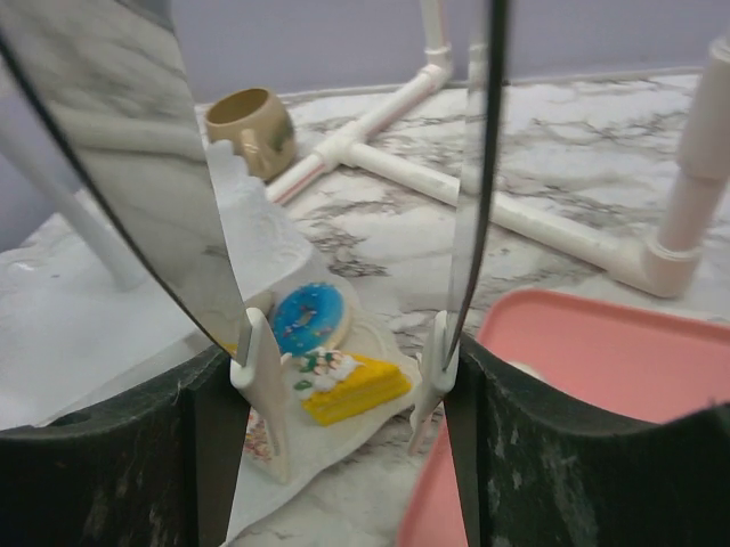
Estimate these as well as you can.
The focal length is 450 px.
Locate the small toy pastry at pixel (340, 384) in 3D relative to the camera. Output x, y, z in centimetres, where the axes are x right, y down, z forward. (-1.8, 7.1, 29.4)
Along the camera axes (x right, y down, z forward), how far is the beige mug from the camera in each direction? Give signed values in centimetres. (-12.7, -17.4, 49.0)
